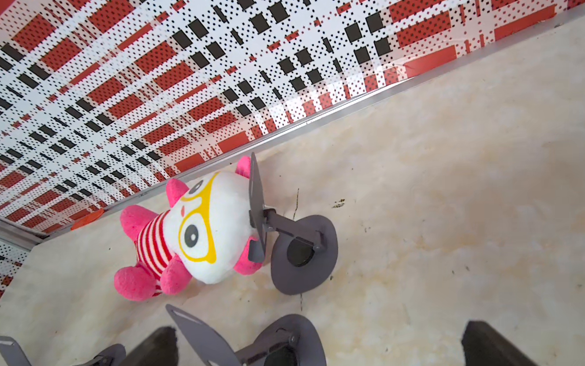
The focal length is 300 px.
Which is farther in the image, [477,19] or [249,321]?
[477,19]

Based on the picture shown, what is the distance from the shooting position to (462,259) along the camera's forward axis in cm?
23.0

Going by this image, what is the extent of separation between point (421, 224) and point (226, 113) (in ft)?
1.253

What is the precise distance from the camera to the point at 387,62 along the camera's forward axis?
418 mm

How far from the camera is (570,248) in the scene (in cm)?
19.3

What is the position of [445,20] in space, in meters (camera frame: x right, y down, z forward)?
(0.198, -0.196, 0.360)

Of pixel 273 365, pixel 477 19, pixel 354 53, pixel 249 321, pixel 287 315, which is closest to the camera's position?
pixel 273 365

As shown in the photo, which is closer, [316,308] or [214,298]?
[316,308]

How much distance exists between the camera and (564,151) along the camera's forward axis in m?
0.228

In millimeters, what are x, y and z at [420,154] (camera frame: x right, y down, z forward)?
(139, -29, 307)

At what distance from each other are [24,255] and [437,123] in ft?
3.301

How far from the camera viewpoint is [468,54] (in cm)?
37.2

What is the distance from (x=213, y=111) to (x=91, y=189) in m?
0.380

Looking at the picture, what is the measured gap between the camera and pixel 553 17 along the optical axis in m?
0.330

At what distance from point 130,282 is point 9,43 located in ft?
1.212

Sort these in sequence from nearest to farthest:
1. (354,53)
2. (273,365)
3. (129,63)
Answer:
(273,365) < (354,53) < (129,63)

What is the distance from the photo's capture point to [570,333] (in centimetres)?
17.1

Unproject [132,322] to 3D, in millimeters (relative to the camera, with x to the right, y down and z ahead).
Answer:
(-210, 173, 419)

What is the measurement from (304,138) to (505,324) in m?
0.314

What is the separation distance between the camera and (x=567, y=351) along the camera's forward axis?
0.168 meters

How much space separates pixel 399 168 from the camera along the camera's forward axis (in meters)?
0.313

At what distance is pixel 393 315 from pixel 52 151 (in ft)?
2.232

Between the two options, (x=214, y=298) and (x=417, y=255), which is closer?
(x=417, y=255)
